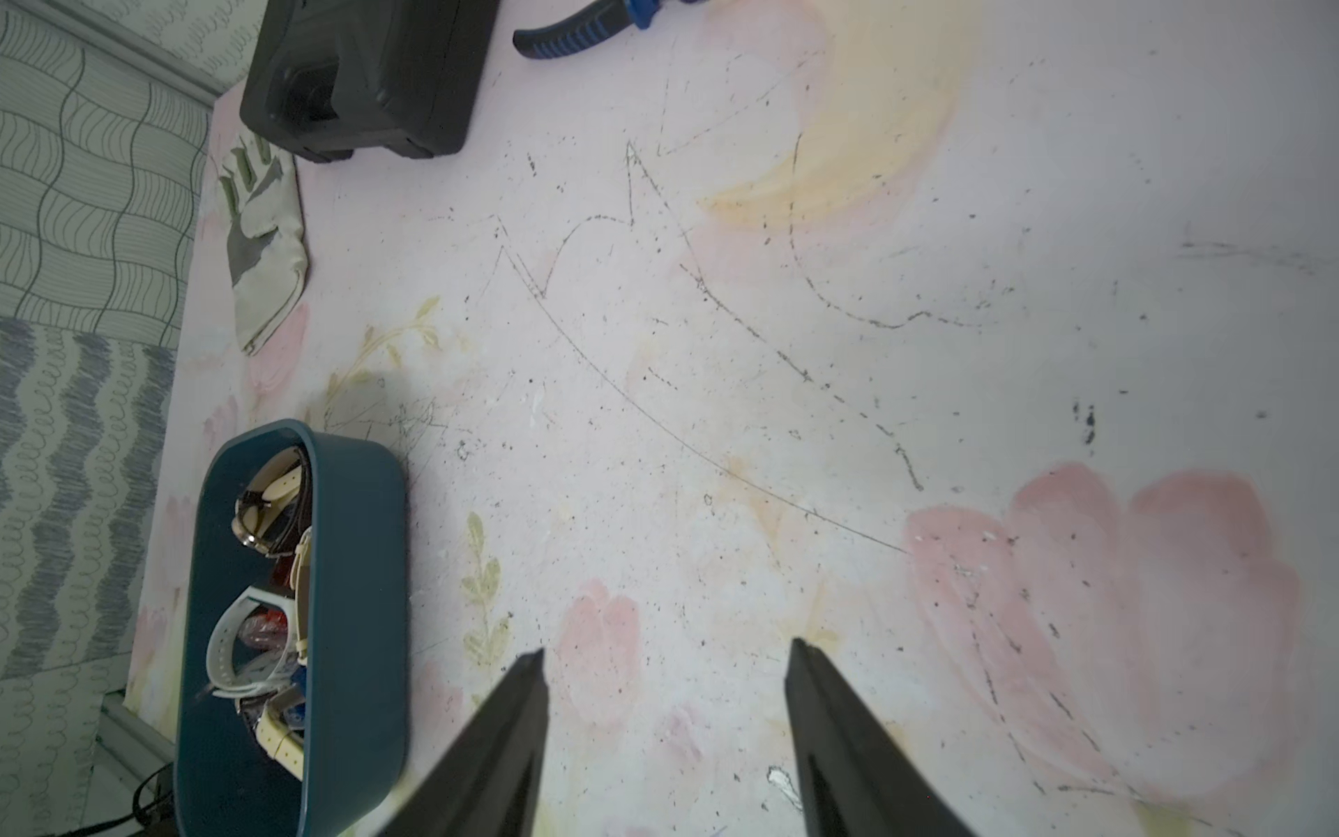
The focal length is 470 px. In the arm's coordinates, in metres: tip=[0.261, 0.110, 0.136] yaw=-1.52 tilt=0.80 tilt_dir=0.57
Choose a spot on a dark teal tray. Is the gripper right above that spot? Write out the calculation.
Dark teal tray: at (239, 794)
Going straight down, the gripper lands at: (796, 592)
Error right in the picture ≈ -0.367 m
Error up in the picture ≈ -0.145 m
Picture right, in the arm's axes = (cos(yaw), sin(yaw)) = (cos(-1.52), sin(-1.52)) = (0.051, -0.999)
Picture up, in the arm's axes = (-sin(yaw), cos(yaw)) = (0.999, 0.051)
Move = error right × picture right + error up × picture up = -0.367 × (0.051, -0.999) + (-0.145) × (0.999, 0.051) = (-0.164, 0.359) m
Target = tip + move = (0.261, 0.110) + (-0.164, 0.359) = (0.097, 0.469) m
Distance to move = √((-0.164)² + 0.359²) = 0.395 m
Lined up (within 0.02 m)? 0.395 ≥ 0.02, so no
